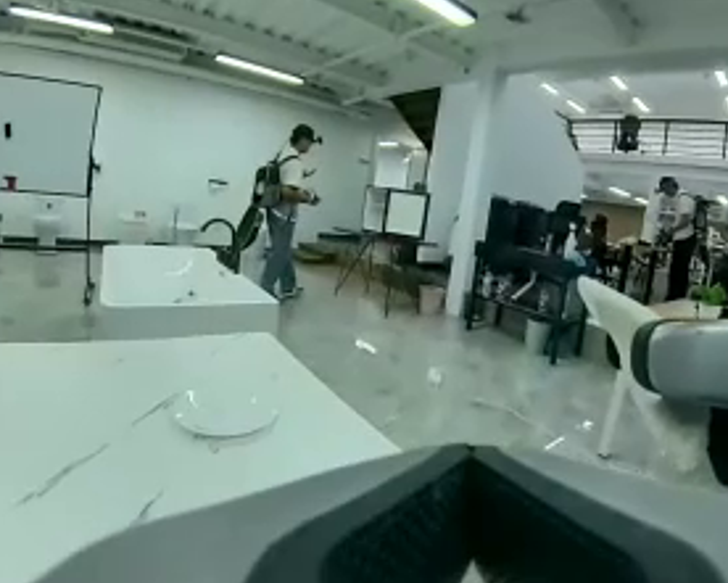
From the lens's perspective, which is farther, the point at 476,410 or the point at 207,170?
the point at 207,170

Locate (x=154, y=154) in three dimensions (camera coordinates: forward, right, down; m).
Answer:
(4.949, -2.790, -1.699)

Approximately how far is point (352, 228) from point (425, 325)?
100.98 inches

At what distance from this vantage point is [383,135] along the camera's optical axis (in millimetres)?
5380

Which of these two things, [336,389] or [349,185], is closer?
[336,389]

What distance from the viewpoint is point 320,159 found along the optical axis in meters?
5.473

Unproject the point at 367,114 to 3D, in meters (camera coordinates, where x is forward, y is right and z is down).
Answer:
(5.452, -0.015, -2.538)

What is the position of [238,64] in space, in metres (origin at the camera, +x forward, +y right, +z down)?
(4.670, -1.710, -2.816)

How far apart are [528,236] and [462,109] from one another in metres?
1.774

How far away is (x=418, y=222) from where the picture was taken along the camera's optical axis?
368.2cm

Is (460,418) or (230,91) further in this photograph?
(230,91)

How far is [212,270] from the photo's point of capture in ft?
8.514

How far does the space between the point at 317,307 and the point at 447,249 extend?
169.0 centimetres

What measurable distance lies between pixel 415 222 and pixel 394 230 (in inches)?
8.72

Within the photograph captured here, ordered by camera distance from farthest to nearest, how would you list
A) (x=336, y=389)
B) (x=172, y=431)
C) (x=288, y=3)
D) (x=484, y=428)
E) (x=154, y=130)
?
(x=154, y=130) > (x=288, y=3) > (x=336, y=389) > (x=484, y=428) > (x=172, y=431)

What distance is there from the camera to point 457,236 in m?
4.078

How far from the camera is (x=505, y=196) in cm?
444.4

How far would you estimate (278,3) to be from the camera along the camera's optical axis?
3.539 meters

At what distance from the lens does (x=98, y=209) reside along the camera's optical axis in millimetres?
4863

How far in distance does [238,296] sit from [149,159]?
3966 millimetres

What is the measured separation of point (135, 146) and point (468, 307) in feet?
15.065

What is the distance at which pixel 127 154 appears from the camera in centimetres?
483.1

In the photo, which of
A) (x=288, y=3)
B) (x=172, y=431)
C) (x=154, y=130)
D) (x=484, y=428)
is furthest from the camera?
(x=154, y=130)
